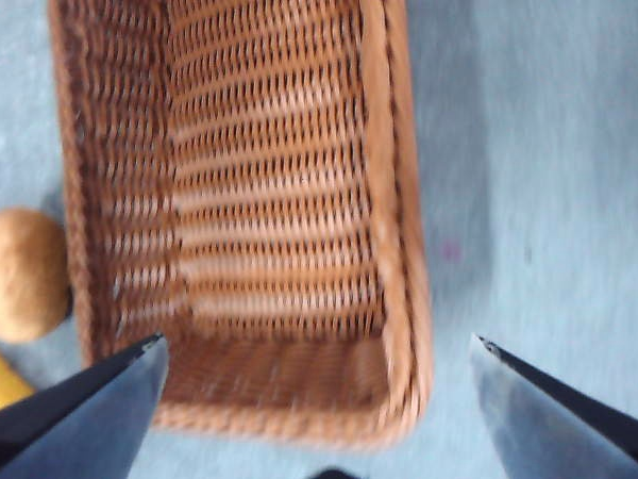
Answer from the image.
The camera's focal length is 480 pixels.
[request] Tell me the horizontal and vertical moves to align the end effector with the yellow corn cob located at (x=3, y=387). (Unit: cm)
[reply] 23.8 cm to the left, 14.8 cm down.
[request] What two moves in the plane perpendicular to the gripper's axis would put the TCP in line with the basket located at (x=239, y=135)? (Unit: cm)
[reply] 5.1 cm to the left, 3.5 cm up.
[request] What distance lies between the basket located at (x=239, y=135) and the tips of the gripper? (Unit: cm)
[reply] 18.5 cm.
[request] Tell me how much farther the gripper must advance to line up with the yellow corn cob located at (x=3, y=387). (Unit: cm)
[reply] 18.0 cm.
